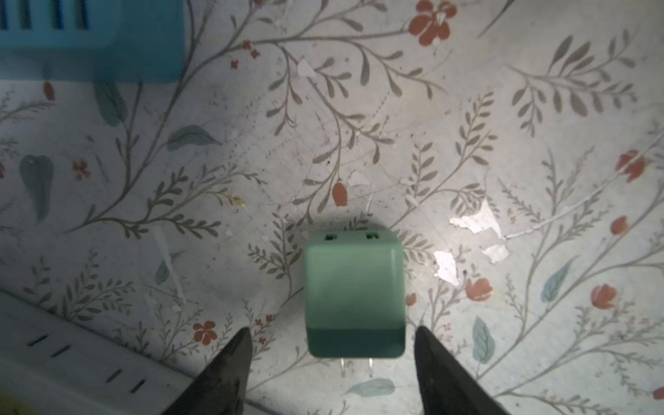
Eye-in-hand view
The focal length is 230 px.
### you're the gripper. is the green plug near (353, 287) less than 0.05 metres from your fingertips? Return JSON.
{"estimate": true}

